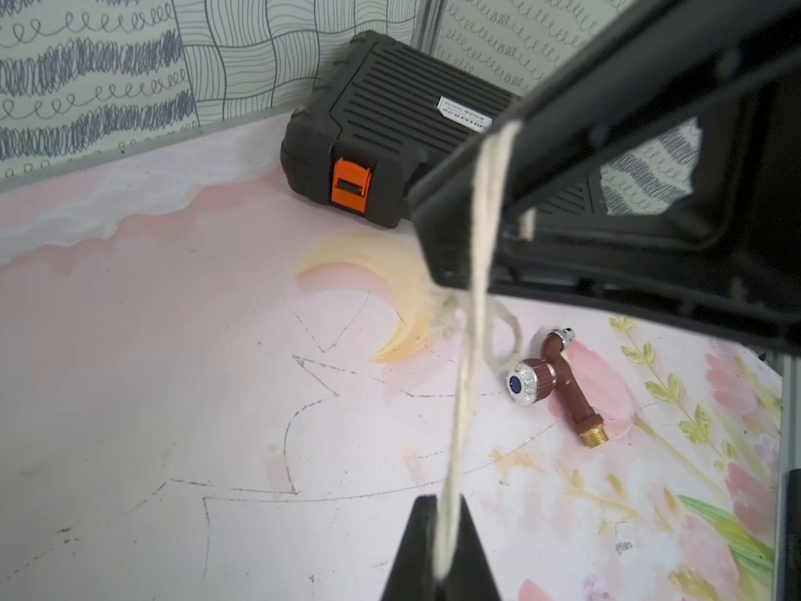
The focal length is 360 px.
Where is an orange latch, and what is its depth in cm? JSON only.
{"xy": [351, 179], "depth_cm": 35.8}
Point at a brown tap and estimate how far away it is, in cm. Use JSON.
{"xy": [544, 374], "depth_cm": 32.8}
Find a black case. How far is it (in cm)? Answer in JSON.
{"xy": [369, 118], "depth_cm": 38.0}
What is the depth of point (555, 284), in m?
0.068
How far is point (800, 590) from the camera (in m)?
0.319
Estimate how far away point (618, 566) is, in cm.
29.5
